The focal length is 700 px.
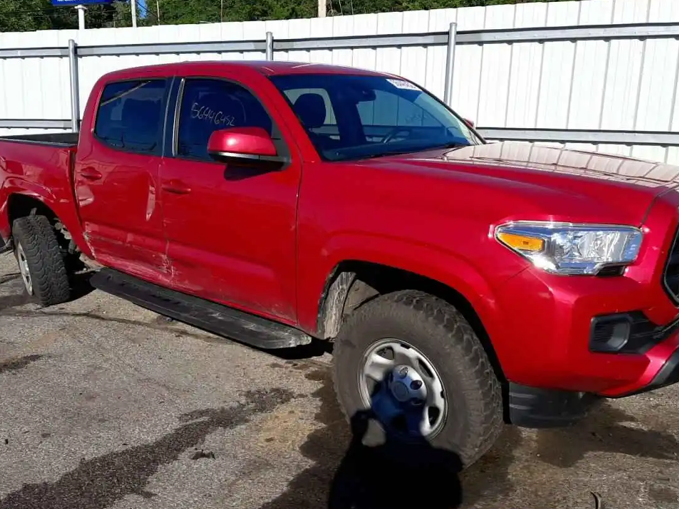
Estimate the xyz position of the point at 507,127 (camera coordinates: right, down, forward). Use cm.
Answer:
(194, -147, 803)

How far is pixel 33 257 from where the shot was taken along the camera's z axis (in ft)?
18.3

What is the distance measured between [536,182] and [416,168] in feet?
1.85

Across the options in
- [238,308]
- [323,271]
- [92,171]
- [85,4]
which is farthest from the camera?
[85,4]

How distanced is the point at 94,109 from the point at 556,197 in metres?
3.62

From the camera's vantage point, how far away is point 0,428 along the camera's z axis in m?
3.72

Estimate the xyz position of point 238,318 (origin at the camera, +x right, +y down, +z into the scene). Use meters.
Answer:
(-0.58, 0.37, 4.01)

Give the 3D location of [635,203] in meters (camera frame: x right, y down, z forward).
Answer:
(1.18, -0.20, 2.76)

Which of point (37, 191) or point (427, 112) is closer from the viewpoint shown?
point (427, 112)

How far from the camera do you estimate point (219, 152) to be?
350 centimetres

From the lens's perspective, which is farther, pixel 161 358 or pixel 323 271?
pixel 161 358

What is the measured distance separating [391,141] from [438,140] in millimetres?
382

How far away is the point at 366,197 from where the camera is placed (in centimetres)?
317

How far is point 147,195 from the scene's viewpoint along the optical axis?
14.3 ft

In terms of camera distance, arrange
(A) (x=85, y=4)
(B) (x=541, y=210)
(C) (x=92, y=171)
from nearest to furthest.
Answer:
(B) (x=541, y=210) < (C) (x=92, y=171) < (A) (x=85, y=4)

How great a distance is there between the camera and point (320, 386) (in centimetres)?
428

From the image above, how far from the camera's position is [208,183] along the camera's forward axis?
3925 millimetres

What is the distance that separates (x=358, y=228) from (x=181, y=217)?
1397 mm

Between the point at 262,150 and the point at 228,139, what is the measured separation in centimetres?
17

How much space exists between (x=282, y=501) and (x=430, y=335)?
0.97 metres

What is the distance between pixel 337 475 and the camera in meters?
3.24

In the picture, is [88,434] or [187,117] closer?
[88,434]

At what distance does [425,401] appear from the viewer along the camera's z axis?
3.13 m
